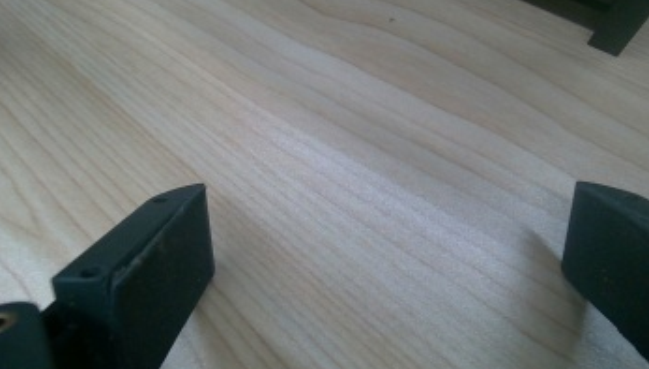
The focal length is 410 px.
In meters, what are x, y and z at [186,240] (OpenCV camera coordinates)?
(-0.022, 0.009, 0.067)

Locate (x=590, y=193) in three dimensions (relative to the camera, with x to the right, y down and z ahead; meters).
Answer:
(0.046, 0.002, 0.067)

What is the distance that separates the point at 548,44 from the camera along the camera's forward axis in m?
0.112

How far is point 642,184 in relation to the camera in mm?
90

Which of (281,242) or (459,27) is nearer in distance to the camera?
(281,242)

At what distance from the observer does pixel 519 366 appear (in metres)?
0.074

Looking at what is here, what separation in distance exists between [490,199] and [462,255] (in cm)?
1.6

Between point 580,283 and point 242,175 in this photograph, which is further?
point 242,175

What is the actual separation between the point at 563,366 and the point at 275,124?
3.16 inches

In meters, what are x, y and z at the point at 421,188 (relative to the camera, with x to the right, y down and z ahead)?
(0.022, 0.001, 0.092)

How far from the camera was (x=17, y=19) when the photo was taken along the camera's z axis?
12.6 centimetres

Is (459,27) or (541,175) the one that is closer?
(541,175)

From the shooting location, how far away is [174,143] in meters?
0.102

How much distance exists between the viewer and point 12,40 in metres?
0.122

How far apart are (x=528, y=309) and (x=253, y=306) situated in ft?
0.179

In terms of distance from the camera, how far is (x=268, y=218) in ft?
0.298

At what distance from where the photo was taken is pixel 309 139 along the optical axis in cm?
10.0

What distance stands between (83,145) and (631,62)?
5.79 inches

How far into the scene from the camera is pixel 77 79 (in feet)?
0.371

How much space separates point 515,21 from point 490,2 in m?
0.010
